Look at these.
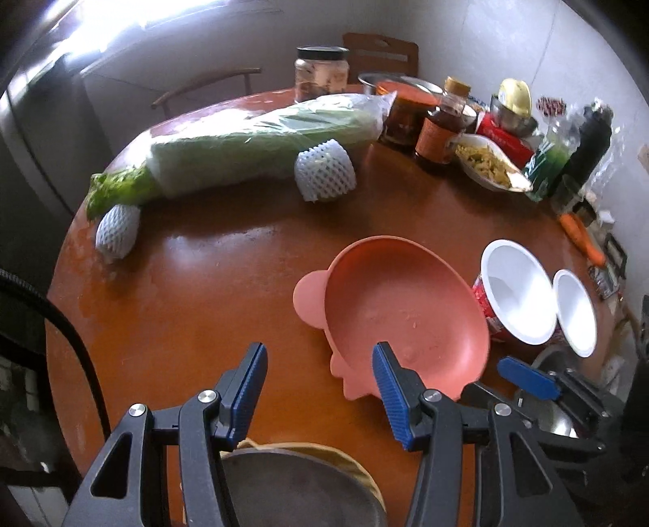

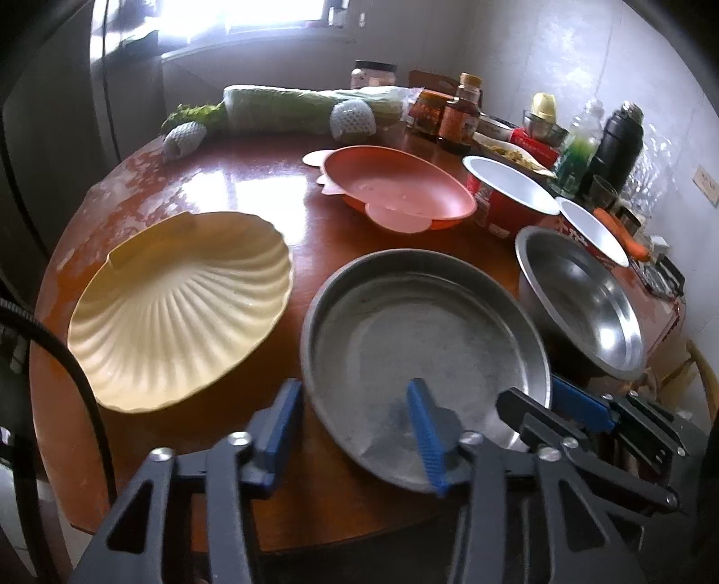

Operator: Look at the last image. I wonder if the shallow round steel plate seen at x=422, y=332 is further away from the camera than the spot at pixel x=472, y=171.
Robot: nope
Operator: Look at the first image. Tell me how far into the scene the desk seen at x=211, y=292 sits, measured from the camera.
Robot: 0.214 metres
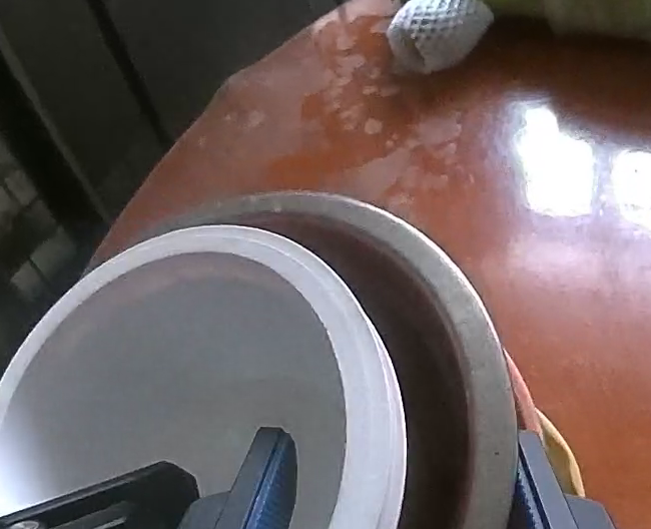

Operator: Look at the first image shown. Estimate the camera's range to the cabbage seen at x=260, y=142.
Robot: 0.224 metres
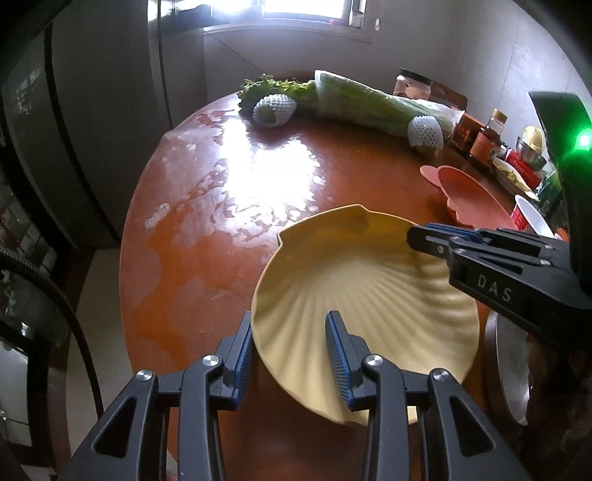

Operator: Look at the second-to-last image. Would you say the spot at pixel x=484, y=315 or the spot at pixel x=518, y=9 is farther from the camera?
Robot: the spot at pixel x=518, y=9
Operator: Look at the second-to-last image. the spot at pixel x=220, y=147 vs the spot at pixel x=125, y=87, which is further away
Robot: the spot at pixel x=125, y=87
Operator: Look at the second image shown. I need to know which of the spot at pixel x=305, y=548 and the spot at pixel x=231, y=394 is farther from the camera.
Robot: the spot at pixel x=231, y=394
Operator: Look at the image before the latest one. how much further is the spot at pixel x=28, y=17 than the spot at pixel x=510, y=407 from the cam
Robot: 1.103 metres
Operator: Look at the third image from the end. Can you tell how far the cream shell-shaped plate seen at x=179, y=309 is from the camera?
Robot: 0.144 metres
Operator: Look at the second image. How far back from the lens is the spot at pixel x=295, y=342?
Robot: 0.148 metres
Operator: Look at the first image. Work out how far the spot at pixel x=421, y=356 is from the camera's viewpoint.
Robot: 0.198 metres
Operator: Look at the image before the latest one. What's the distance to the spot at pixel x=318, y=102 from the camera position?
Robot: 0.412 metres
